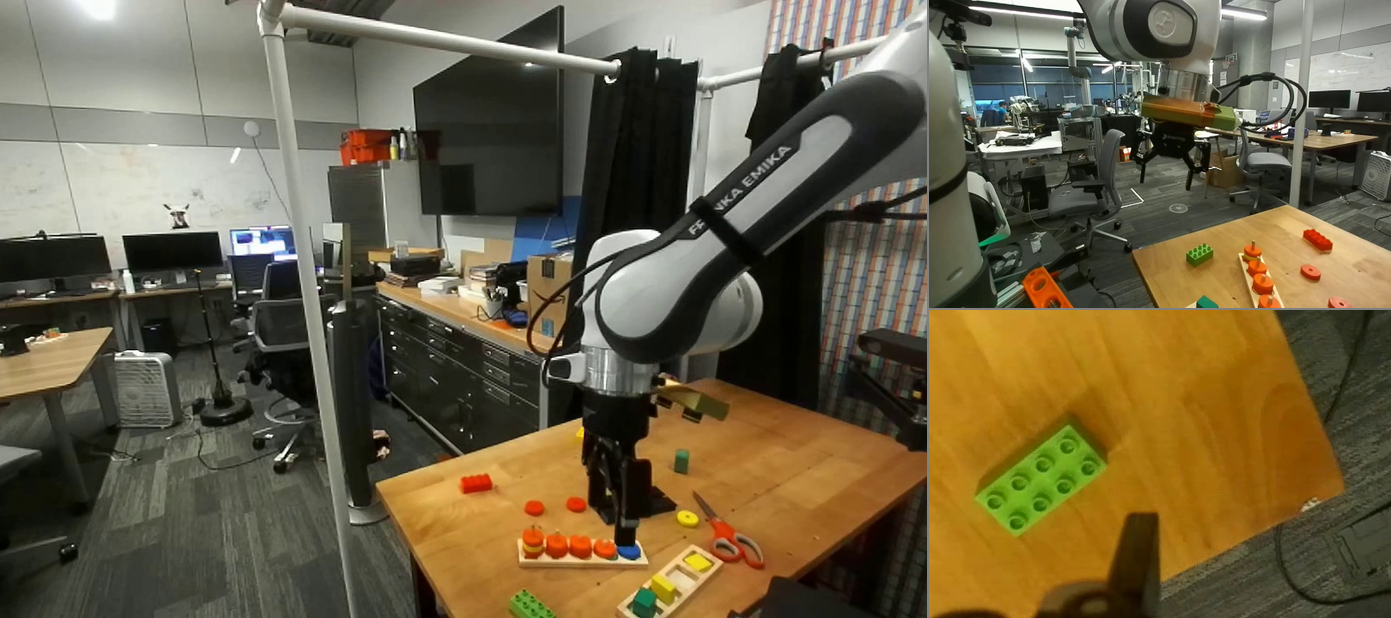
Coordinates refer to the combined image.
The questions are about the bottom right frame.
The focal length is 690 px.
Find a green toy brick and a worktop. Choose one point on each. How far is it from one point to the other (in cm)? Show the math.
Green toy brick: pixel (1041, 480), depth ≈ 35.5 cm
Worktop: pixel (1194, 341), depth ≈ 36.2 cm
Difference across the image ≈ 10.7 cm
Depth difference = 36.2 - 35.5 = 0.7 cm
Total distance = √(difference across the image² + depth difference²) = √(10.7² + 0.7²) = 10.7 cm
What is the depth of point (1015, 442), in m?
0.366
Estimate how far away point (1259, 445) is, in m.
0.392
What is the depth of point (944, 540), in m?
0.380
